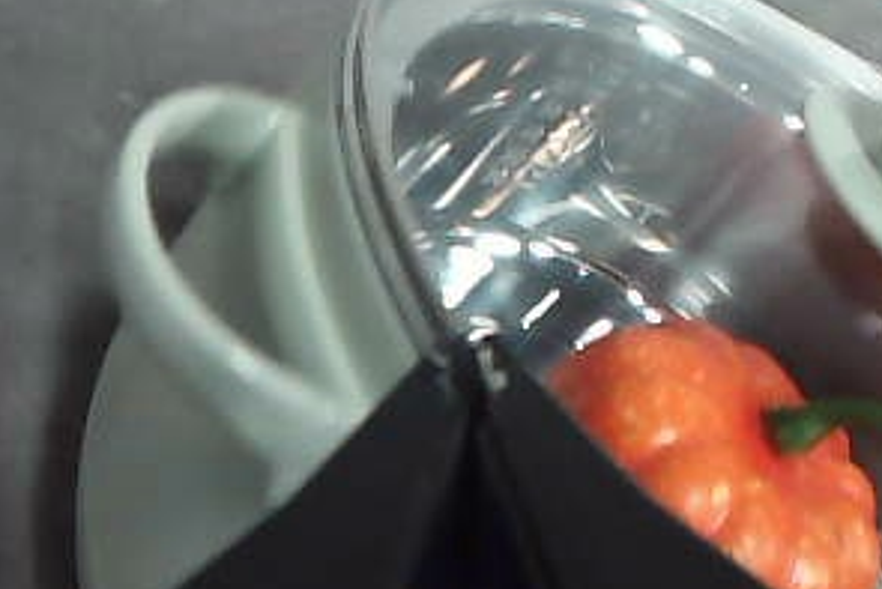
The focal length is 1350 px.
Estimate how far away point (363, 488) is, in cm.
9.8
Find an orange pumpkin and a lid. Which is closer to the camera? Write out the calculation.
Orange pumpkin: pixel (716, 449), depth ≈ 28.3 cm
Lid: pixel (686, 168), depth ≈ 38.2 cm
Comparison: 28.3 < 38.2
Closer: orange pumpkin
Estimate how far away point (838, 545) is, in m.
0.285
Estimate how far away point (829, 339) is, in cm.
29.7
